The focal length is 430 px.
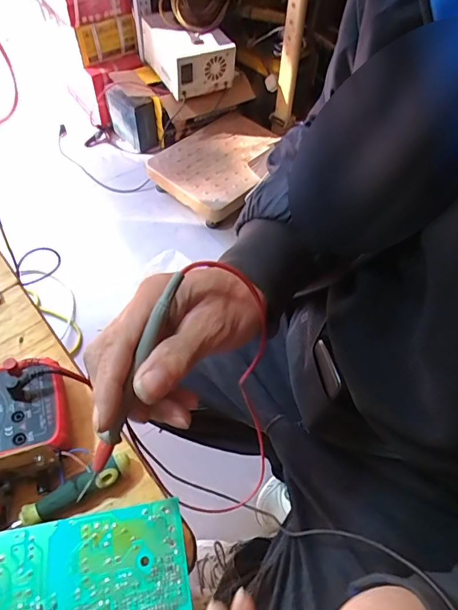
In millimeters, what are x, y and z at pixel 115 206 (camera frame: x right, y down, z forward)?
(-354, -309, 1338)

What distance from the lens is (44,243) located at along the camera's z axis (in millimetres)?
1234

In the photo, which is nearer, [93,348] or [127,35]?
[93,348]

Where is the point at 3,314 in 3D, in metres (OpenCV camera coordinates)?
(-0.231, 0.010, 0.436)

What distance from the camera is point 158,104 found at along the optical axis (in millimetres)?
1351

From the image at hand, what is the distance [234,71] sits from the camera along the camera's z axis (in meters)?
1.358

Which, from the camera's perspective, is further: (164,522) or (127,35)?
(127,35)

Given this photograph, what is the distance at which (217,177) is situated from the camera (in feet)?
4.161

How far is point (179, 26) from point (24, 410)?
1.326 m

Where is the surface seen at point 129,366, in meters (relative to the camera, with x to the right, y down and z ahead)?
(-0.058, 0.036, 0.250)

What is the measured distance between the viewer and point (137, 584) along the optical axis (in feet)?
0.910

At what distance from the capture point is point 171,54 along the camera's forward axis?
1291mm

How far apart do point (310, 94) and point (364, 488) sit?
1.452m

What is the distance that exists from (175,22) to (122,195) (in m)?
0.542

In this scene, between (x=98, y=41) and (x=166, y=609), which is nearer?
(x=166, y=609)

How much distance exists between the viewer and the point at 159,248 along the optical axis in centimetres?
129.6

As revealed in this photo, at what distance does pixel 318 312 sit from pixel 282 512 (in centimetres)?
47.5

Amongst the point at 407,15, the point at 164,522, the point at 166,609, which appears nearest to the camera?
the point at 407,15

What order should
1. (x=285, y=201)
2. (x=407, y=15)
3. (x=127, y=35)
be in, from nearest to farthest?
(x=407, y=15) → (x=285, y=201) → (x=127, y=35)

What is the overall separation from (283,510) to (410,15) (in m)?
0.759

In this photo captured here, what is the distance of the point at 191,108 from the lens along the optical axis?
135.6 cm

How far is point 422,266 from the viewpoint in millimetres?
292

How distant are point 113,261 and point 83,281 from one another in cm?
10.6
